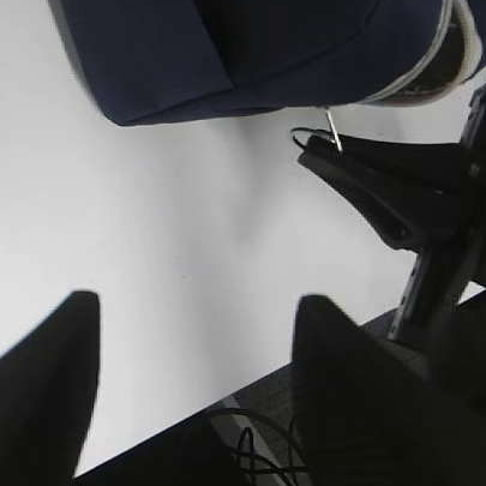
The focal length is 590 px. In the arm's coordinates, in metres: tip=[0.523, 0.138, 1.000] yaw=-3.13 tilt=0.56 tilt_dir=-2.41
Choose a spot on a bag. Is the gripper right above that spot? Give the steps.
Bag: pixel (216, 24)
Where the gripper would land: (16, 247)
Offset right in the image ≈ 0.054 m
Offset up in the image ≈ 0.098 m
Image right, in the arm's axes = (cos(yaw), sin(yaw)) = (cos(-3.13), sin(-3.13)) = (-1.000, -0.012)
Image up, in the arm's axes = (-sin(yaw), cos(yaw)) = (0.012, -1.000)
Move = offset right · image right + offset up · image up = 0.054 · (-1.000, -0.012) + 0.098 · (0.012, -1.000) = (-0.053, -0.099) m
Goal = tip + move = (0.523, 0.138) + (-0.053, -0.099) = (0.470, 0.039) m
Distance to move = √((-0.053)² + (-0.099)²) = 0.112 m
Lined up (within 0.02 m)? 0.112 ≥ 0.02, so no
